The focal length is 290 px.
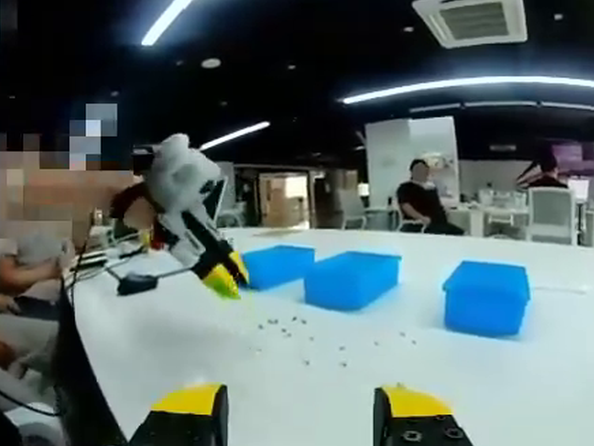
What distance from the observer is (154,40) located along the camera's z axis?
79.20 inches

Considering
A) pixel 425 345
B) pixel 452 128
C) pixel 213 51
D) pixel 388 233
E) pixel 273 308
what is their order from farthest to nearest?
pixel 452 128 > pixel 213 51 > pixel 388 233 > pixel 273 308 > pixel 425 345

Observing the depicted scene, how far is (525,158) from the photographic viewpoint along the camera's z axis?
145.24 inches

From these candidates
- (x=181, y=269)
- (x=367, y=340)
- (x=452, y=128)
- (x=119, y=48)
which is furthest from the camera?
(x=452, y=128)

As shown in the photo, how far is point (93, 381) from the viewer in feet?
0.734

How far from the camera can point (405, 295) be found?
1.486ft

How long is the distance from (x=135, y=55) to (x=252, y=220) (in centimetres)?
328.1

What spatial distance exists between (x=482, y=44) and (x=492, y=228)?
9.721 ft

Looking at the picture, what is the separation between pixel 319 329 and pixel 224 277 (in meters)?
0.142

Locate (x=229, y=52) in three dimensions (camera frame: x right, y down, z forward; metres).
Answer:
(-0.717, -1.859, 2.658)

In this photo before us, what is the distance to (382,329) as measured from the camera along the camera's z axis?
1.117 feet

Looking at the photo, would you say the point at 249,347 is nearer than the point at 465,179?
Yes

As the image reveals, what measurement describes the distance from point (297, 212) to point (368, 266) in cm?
423.4

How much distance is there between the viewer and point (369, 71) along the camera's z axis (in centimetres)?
312.4

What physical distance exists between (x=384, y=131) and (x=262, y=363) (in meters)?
4.958

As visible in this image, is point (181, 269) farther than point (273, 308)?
Yes

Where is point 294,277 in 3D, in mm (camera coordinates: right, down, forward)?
(-4, 114, 597)

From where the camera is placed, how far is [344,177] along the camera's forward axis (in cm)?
468.0

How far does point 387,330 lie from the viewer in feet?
1.103

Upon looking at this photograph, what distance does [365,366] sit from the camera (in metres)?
0.262

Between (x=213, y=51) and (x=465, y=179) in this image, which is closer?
(x=213, y=51)

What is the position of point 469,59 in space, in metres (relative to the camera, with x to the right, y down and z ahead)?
(1.875, -1.882, 2.391)

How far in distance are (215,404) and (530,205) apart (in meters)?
2.548
